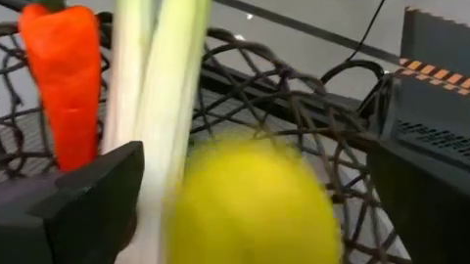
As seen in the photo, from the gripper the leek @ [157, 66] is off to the left.
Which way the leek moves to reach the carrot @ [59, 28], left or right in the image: left.
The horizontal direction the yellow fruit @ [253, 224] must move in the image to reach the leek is left.
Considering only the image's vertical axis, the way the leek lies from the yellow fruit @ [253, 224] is up.
